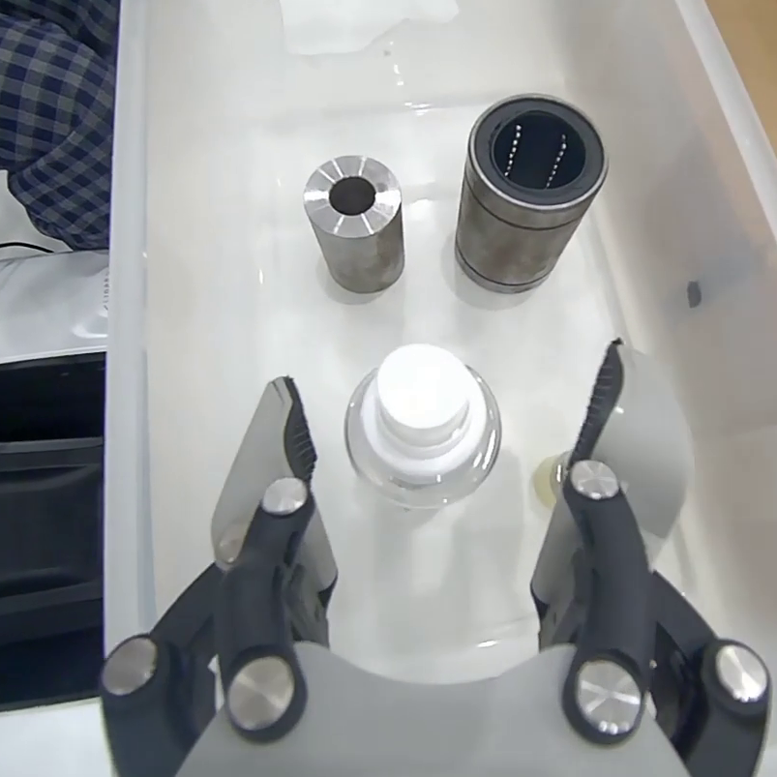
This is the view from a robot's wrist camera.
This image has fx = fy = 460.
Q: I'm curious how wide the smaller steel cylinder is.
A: 3.5 cm
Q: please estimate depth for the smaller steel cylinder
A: 17.6 cm
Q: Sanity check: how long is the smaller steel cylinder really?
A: 5.9 cm
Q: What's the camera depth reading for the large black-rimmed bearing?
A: 16.0 cm
